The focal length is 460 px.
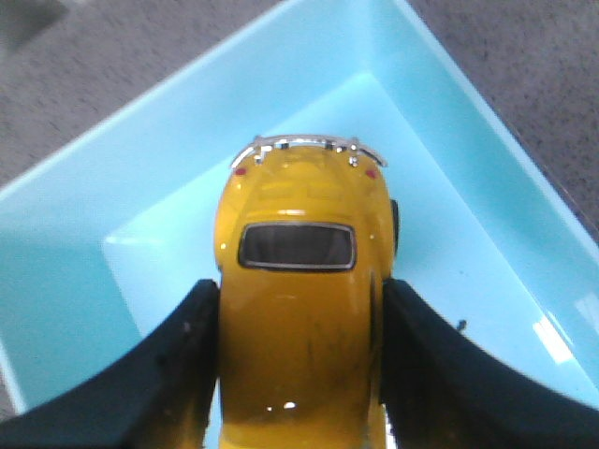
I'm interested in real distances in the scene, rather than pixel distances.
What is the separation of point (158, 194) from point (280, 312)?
0.225 metres

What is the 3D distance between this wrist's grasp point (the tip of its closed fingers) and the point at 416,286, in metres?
0.172

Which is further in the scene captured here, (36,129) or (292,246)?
(36,129)

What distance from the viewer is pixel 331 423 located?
96 millimetres

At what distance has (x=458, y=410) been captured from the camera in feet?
0.205

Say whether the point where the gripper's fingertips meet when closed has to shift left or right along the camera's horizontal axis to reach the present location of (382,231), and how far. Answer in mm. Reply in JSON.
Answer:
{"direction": "right", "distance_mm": 20}

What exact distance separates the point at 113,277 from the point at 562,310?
26.4 centimetres

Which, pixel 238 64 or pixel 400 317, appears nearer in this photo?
pixel 400 317

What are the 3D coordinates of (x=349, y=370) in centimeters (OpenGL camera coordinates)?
(1.0, -3.5, -9.7)

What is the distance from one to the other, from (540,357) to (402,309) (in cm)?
20.3

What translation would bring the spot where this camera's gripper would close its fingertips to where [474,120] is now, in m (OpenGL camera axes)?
(0.075, 0.070, -0.082)

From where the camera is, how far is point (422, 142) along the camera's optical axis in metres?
0.283

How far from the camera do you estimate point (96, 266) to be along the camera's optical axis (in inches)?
11.65

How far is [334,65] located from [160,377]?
0.738 ft

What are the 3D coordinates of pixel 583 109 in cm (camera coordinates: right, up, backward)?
(16.5, 5.6, -27.2)

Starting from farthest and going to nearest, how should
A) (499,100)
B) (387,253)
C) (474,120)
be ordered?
(499,100)
(474,120)
(387,253)

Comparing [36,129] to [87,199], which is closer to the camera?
[87,199]

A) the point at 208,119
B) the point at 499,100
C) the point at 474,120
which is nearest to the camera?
the point at 474,120

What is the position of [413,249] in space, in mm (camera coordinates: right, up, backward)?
(68, -26, -276)

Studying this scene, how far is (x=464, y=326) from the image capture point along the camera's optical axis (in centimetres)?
26.4

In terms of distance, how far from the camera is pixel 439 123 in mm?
243

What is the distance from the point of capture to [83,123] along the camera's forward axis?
13.23 inches

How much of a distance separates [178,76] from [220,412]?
0.159 m

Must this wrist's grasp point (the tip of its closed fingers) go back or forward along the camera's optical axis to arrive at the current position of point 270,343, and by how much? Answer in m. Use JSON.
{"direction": "back", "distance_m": 0.020}

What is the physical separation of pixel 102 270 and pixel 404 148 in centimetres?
20.7

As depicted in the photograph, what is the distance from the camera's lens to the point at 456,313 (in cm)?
26.7

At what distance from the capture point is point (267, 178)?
0.362 feet
